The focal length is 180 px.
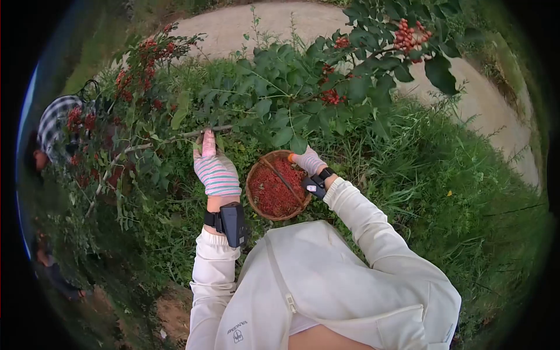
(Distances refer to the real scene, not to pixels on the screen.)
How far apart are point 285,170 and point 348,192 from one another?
2.555 ft

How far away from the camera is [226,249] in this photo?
28.2cm

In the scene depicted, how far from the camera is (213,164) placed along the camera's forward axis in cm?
27.7

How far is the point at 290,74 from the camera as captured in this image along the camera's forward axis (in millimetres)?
236

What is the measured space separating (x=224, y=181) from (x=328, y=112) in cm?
19.8

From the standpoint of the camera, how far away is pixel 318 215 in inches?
48.12

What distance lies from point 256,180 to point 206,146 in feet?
2.977

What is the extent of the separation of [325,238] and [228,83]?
37.9 cm

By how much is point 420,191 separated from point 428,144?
370 millimetres

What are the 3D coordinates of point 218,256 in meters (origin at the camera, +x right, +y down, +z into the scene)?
(-0.124, 0.147, 0.269)

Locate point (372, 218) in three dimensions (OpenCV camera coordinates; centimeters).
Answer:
(18.4, 10.2, 35.6)

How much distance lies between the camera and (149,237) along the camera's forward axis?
1.019m

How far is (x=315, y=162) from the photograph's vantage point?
1.620 ft

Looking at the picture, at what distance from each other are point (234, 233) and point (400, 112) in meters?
1.269

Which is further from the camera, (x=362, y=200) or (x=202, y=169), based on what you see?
(x=362, y=200)

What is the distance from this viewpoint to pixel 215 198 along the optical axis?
0.279m

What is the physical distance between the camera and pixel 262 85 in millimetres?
214

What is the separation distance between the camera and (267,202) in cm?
115.0

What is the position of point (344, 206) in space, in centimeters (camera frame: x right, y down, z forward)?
(13.1, 8.3, 40.9)
